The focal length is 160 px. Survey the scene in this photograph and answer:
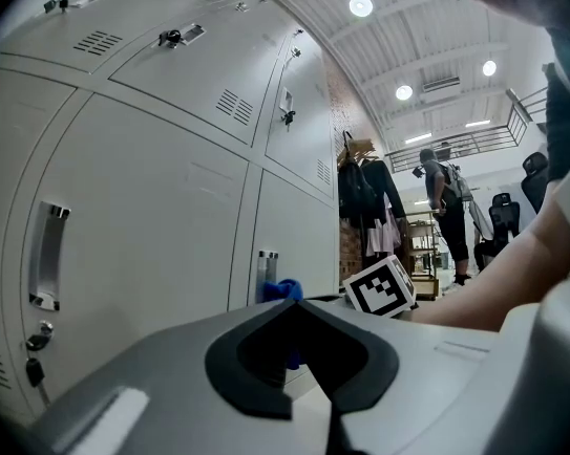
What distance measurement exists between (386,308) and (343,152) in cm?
133.8

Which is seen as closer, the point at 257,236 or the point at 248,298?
the point at 248,298

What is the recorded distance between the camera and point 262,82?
0.306 meters

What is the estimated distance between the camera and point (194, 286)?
0.584 feet

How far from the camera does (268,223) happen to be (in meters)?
0.274

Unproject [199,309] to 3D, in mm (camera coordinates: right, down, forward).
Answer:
(-109, 104, 177)

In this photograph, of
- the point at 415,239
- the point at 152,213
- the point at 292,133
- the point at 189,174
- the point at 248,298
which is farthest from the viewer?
the point at 415,239

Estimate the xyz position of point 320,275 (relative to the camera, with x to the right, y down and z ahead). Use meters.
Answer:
(0.084, 0.114, 0.363)

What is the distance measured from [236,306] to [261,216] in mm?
147

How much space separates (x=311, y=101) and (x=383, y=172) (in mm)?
1057

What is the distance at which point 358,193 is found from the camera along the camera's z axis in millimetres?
971

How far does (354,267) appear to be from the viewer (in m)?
1.438

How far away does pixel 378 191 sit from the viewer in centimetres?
118.6

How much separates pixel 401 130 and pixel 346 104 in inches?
91.21

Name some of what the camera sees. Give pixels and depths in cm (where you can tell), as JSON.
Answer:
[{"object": "blue cloth", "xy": [281, 293], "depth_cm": 23.8}, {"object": "person", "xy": [444, 204]}]

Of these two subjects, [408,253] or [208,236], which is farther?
[408,253]

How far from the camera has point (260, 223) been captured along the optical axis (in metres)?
0.262

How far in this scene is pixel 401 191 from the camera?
331.6 cm
